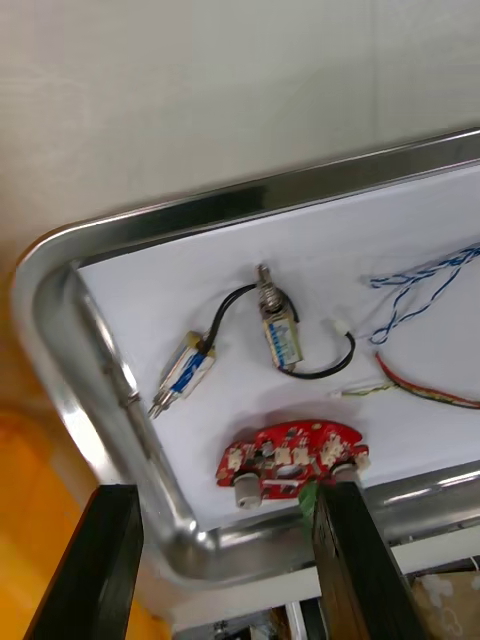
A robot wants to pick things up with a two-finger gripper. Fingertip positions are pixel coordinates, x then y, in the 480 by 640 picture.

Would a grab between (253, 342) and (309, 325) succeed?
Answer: Yes

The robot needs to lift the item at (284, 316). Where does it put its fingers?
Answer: [[243, 338], [316, 316]]

